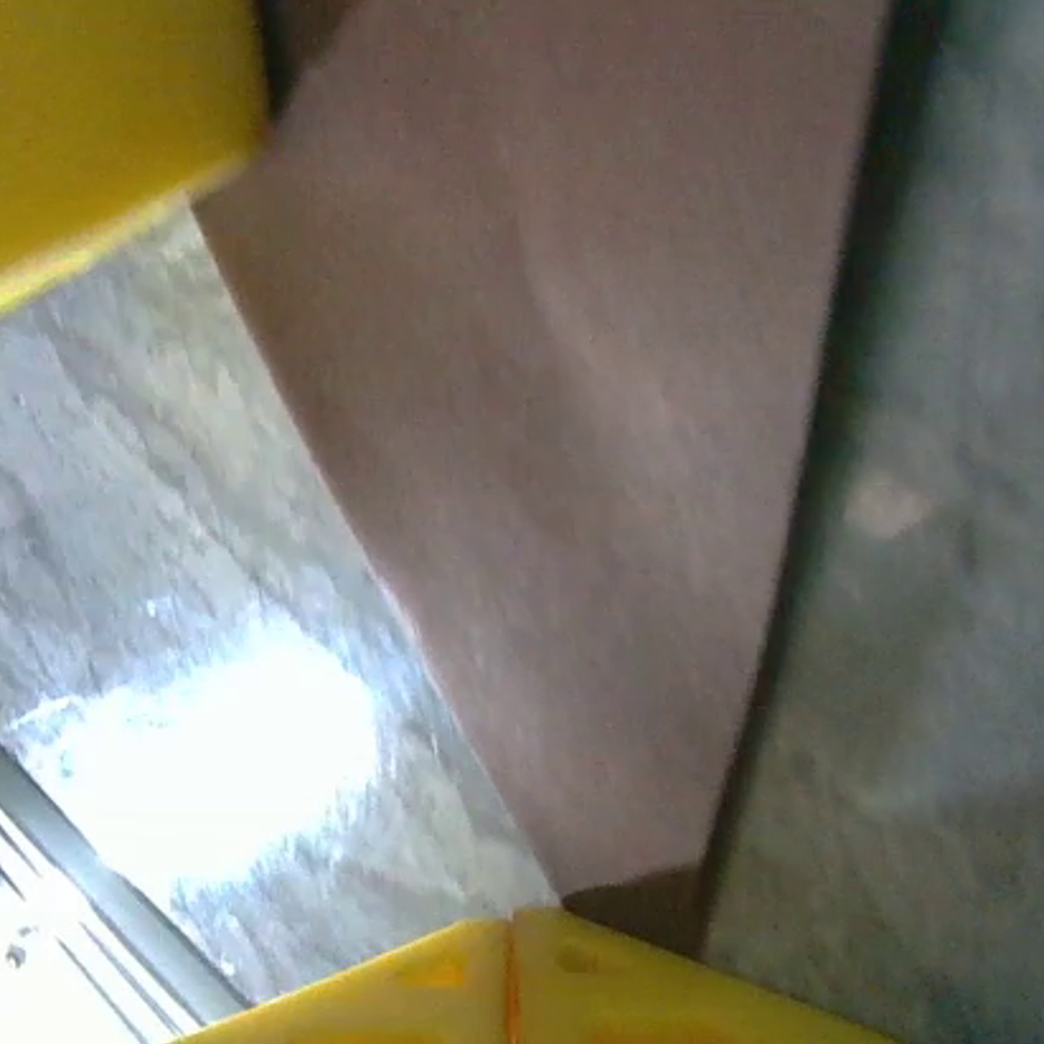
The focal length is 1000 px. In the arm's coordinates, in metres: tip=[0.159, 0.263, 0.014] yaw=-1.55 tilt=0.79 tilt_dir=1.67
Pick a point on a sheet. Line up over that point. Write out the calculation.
Sheet: pixel (580, 435)
Going straight down, the gripper lands at: (532, 951)
Error right in the picture ≈ 0.006 m
Error up in the picture ≈ 0.053 m
Picture right, in the arm's axes = (cos(yaw), sin(yaw)) = (cos(-1.55), sin(-1.55)) = (0.021, -1.000)
Picture up, in the arm's axes = (-sin(yaw), cos(yaw)) = (1.000, 0.021)
Move = error right · picture right + error up · picture up = 0.006 · (0.021, -1.000) + 0.053 · (1.000, 0.021) = (0.053, -0.005) m
Goal = tip + move = (0.159, 0.263) + (0.053, -0.005) = (0.212, 0.258) m
Length of the move = √(0.053² + (-0.005)²) = 0.053 m
Lined up before moving (within 0.02 m)? 0.053 ≥ 0.02, so no
